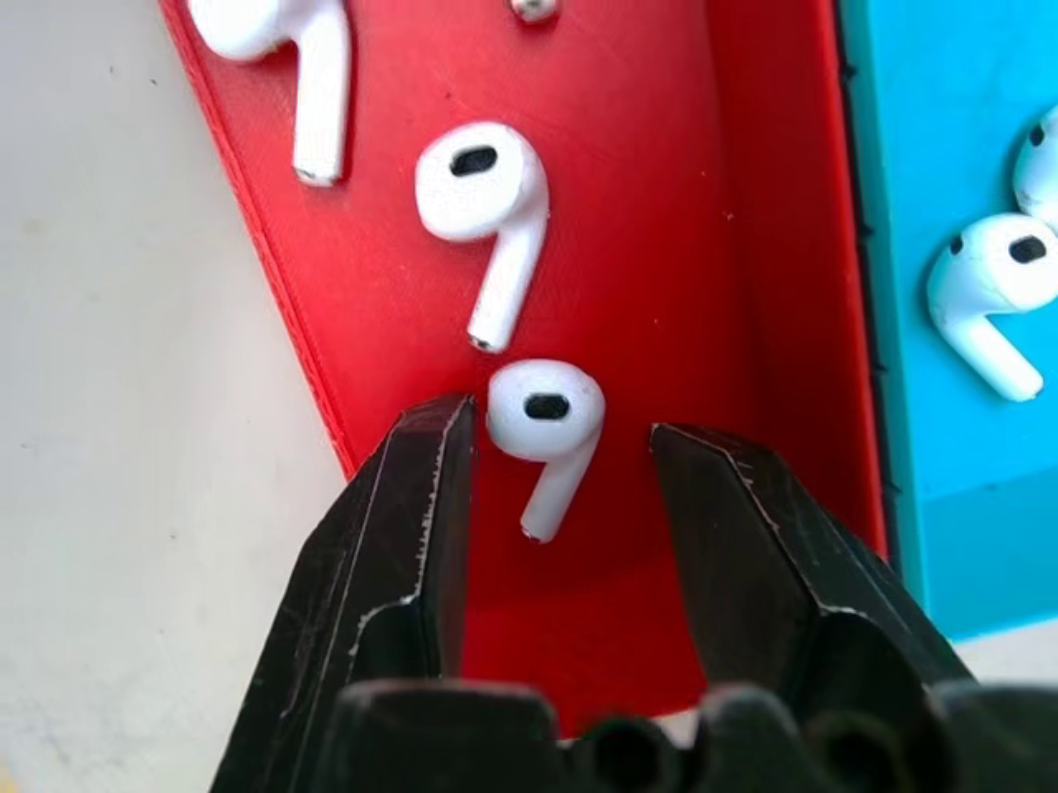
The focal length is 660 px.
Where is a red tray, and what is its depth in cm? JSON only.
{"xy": [696, 284], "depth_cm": 10.2}
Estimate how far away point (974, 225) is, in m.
0.094
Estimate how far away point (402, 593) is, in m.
0.061
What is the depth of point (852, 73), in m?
0.067
